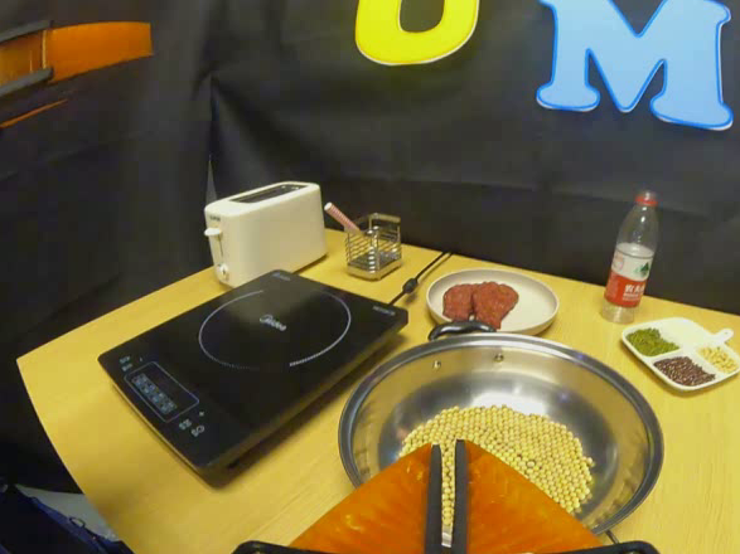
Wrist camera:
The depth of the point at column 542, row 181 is 67.9 centimeters.
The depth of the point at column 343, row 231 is 101.9 centimeters.
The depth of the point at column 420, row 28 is 67.4 centimeters.
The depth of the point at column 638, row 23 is 45.1 centimeters.
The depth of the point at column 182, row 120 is 97.1 centimeters.
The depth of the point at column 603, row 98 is 55.4 centimeters.
